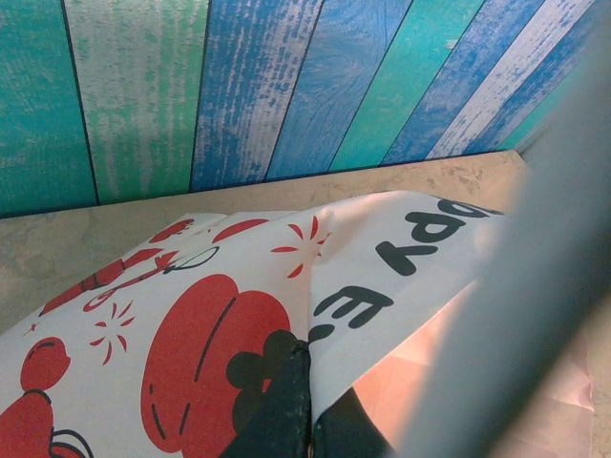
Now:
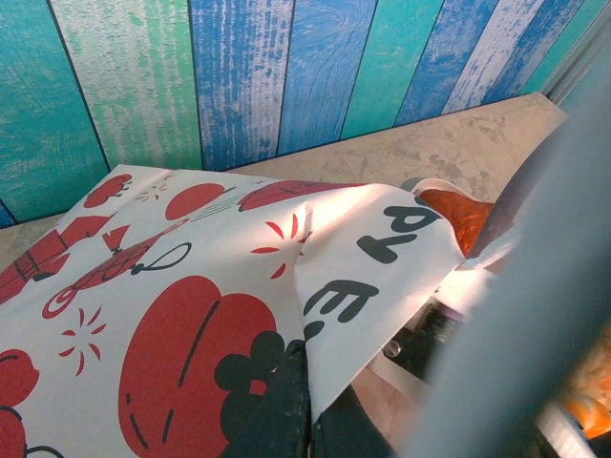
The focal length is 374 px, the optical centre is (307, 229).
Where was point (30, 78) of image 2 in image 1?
[27, 77]
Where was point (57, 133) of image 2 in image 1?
[45, 133]
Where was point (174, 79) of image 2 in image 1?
[177, 97]
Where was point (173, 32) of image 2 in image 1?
[186, 53]
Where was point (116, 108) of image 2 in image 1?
[113, 117]
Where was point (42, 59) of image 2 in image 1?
[44, 61]
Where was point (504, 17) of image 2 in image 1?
[495, 82]
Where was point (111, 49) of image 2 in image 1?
[119, 60]
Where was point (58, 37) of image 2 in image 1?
[66, 42]
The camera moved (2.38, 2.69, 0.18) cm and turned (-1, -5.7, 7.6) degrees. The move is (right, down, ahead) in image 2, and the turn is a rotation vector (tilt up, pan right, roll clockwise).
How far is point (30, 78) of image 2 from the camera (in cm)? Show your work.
Match in image 1: (27, 77)
Lens distortion: small
Without the rotation = (27, 77) rotated by (1, 5.7, -7.6) degrees = (63, 114)
Shift in y = 114 - 78 = 36 px
Pixels from centre = 114 - 229 = -115 px
Depth = (focal length × move down - pixels from centre × move ahead) / shift = (374 × 2.69 - (-115) × 0.18) / 36 = (1006.06 - (-20.7)) / 36 = 1026.76 / 36 = 28.5 cm
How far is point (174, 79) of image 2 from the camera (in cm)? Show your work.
Match in image 1: (177, 97)
Lens distortion: small
Without the rotation = (177, 97) rotated by (1, 5.7, -7.6) degrees = (201, 109)
Shift in y = 109 - 79 = 30 px
Pixels from centre = 109 - 229 = -120 px
Depth = (focal length × move down - pixels from centre × move ahead) / shift = (374 × 2.69 - (-120) × 0.18) / 30 = (1006.06 - (-21.6)) / 30 = 1027.66 / 30 = 34.3 cm
